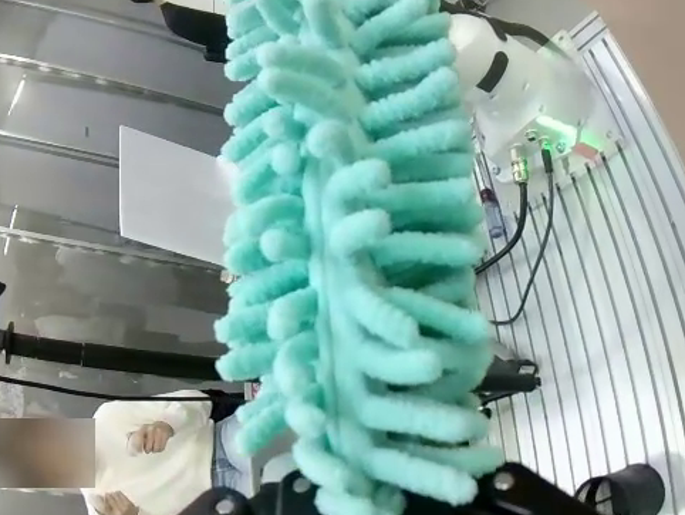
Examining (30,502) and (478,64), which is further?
(30,502)

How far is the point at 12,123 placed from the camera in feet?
7.760

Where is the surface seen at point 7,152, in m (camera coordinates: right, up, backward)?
(-1.810, 0.567, -2.312)

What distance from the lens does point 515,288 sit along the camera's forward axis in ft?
2.505

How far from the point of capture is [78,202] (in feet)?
8.055

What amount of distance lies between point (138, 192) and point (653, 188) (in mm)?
726

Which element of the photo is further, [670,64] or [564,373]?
[564,373]

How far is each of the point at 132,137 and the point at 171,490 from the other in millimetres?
945

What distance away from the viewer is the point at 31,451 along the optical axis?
1.179 meters

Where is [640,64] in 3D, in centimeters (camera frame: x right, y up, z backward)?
(32.9, 21.4, -47.1)

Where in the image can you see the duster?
[356,222]

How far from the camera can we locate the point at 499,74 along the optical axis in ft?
2.016

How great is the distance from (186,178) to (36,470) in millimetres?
978

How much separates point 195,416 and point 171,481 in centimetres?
20.4

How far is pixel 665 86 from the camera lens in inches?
17.35

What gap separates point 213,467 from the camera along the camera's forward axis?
1.344 m

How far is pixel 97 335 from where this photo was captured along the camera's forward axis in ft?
7.470

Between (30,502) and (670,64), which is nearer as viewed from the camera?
(670,64)
